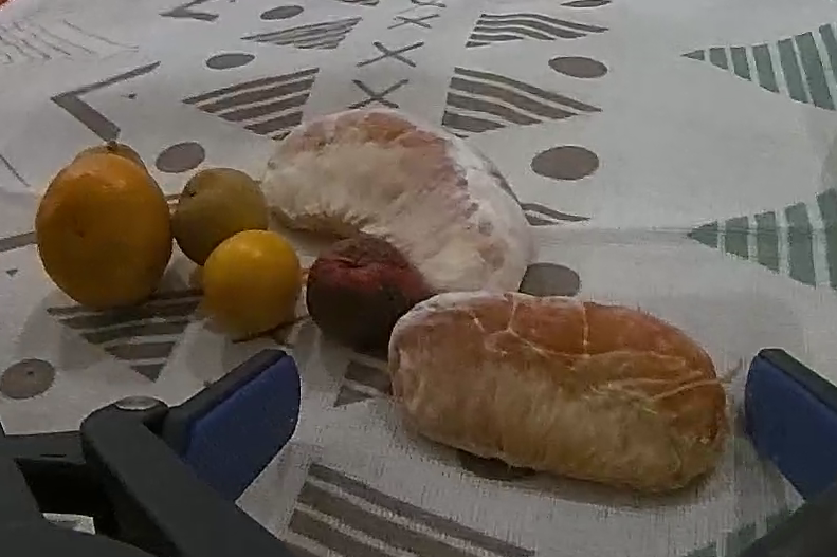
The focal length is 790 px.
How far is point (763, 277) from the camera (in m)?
0.180
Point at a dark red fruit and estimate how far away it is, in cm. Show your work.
Location: (365, 282)
Endpoints: (328, 334), (395, 248)
Size in the image = sqrt((395 - 328)^2 + (334 - 248)^2) = 109 px
Real size ≈ 2.5 cm
Depth = focal length * real size / size in the image = 790 * 2.5 / 109 = 18.1 cm
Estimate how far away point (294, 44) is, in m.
0.289
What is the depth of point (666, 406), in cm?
14.3
